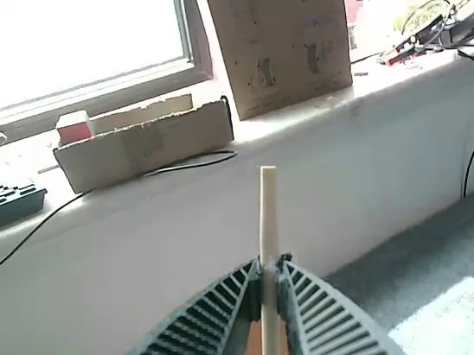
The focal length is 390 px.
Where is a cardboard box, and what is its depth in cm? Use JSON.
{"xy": [137, 142], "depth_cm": 41.0}
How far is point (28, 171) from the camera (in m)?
0.518
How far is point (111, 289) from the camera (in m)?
0.466
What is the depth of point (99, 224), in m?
0.423
